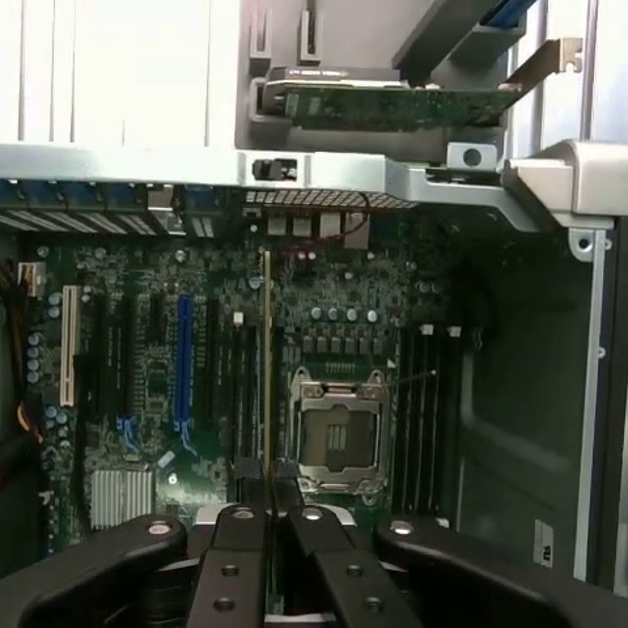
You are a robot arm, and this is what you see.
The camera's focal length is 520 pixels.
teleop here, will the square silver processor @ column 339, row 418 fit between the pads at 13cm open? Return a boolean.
True
